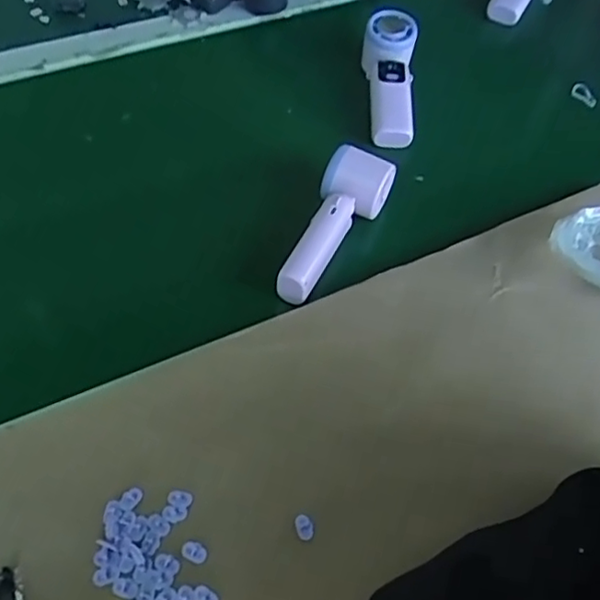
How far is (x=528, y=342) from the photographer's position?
53.5 cm

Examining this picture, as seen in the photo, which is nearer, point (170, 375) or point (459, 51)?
point (170, 375)

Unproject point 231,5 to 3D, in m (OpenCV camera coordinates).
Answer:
(-0.084, -0.360, 0.774)

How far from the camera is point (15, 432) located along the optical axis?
1.476 ft

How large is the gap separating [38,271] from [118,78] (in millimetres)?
235

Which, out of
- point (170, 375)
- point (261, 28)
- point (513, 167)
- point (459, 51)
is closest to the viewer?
point (170, 375)

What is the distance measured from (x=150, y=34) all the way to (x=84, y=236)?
251 mm

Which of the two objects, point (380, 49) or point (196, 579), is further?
point (380, 49)

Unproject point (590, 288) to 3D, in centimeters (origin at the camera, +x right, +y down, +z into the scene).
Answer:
(25.1, -1.0, 54.8)

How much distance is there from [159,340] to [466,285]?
1.255 feet

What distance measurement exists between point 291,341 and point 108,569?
211 mm

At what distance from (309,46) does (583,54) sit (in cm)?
40.0

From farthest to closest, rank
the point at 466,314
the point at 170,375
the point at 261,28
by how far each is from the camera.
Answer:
1. the point at 261,28
2. the point at 466,314
3. the point at 170,375

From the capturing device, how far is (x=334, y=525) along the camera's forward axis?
0.437 metres

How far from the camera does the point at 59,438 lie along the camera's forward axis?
0.442 m

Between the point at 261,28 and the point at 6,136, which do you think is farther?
the point at 261,28

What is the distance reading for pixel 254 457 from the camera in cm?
45.8

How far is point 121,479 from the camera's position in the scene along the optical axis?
17.05 inches

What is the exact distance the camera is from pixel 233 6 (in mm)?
775

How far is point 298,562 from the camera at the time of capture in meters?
0.420

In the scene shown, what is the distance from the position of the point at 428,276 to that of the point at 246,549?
26.9 cm

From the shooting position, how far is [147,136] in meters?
0.687

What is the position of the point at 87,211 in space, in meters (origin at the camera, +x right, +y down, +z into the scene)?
(-0.226, -0.095, 0.674)
